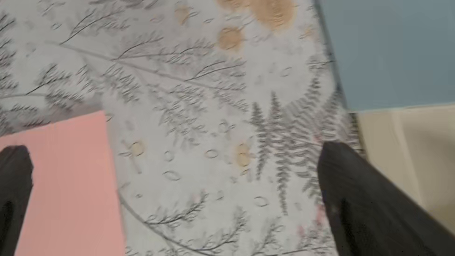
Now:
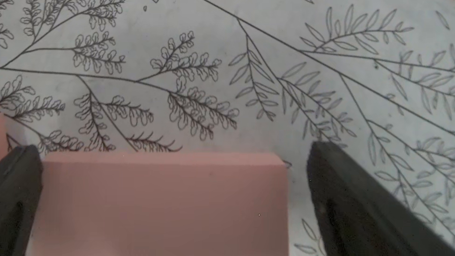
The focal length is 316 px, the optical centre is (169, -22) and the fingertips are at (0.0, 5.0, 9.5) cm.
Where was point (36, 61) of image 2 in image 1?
out of view
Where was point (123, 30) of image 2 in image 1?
[16, 69]
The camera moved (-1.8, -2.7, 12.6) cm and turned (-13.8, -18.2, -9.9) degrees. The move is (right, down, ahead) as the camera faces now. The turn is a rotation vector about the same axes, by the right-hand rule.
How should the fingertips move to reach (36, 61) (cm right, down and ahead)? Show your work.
In image 1: out of view, so can't triangulate
Estimated depth ≈ 11.1 cm
Right of the camera = (x - centre x) × depth / focal length = (36 - 169) × 11.1 / 316 = -4.7 cm
Down from the camera = (y - centre y) × depth / focal length = (61 - (-22)) × 11.1 / 316 = 2.9 cm
Offset = (right, down, depth) - fingertips = (-4.7, 2.9, 11.1) - (0.0, 5.0, 9.5) = (-4.7, -2.1, 1.6) cm
Between the fingers? no
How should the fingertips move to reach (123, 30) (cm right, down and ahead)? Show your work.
In image 1: (16, 69)
Lens distortion: small, but non-square pixels can throw off triangulation
Estimated depth ≈ 11.3 cm
Right of the camera ≈ -1.6 cm
Down from the camera ≈ 1.7 cm
Offset = (right, down, depth) - fingertips = (-1.6, 1.7, 11.3) - (0.0, 5.0, 9.5) = (-1.6, -3.3, 1.8) cm
Between the fingers? no
